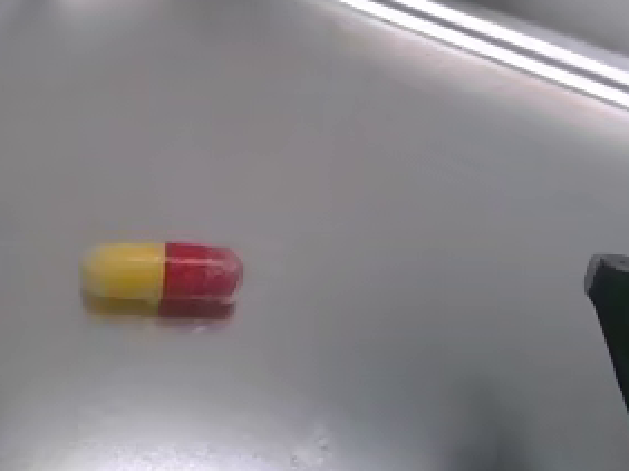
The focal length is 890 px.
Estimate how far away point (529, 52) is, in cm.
16.2
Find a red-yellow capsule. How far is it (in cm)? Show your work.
Position in the image: (155, 275)
Edges: (81, 274), (242, 274)
Size in the image = 242 - 81 = 161 px
Actual size ≈ 2.1 cm
Depth = focal length × actual size / size in the image = 890 × 2.1 / 161 = 11.6 cm
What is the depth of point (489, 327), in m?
0.122
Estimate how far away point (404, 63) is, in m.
0.159
